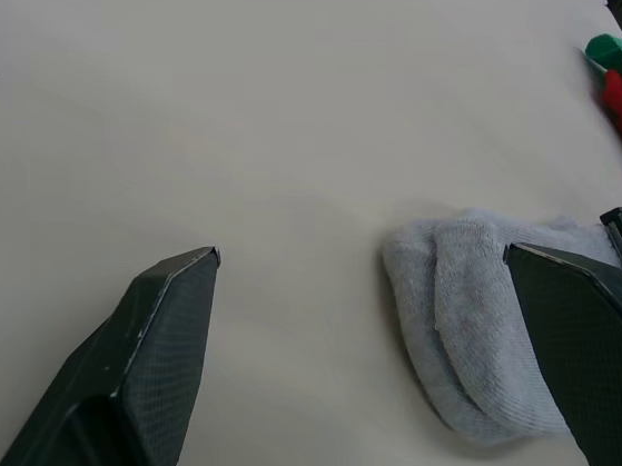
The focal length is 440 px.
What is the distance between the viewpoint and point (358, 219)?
0.14 meters

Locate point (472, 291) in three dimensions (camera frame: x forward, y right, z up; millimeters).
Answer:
(130, 48, -18)

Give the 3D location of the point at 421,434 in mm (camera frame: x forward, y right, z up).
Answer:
(121, 31, -56)

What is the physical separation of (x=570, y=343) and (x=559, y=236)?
0.331 feet

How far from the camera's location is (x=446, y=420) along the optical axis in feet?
0.41

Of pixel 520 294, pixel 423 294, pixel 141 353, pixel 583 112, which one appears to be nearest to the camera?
pixel 141 353

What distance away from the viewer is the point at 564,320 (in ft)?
0.25

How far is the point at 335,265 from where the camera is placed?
0.434ft

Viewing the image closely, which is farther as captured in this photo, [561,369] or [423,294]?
[423,294]

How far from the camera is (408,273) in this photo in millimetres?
135

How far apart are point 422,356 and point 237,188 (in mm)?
72

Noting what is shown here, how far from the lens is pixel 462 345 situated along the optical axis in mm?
125

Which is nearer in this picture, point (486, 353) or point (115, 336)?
point (115, 336)

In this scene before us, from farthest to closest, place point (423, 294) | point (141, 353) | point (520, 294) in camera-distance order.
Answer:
1. point (423, 294)
2. point (520, 294)
3. point (141, 353)

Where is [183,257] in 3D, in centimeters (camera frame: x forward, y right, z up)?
(8.8, -2.5, -0.5)

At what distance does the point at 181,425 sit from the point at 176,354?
0.042ft

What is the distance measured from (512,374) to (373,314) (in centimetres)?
4.2

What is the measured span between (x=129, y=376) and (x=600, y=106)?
0.39 m

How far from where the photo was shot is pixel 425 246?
14.0 cm

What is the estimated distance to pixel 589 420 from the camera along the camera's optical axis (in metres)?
0.07

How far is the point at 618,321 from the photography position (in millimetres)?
63

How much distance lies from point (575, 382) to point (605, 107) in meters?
0.35

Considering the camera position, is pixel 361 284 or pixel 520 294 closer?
pixel 520 294
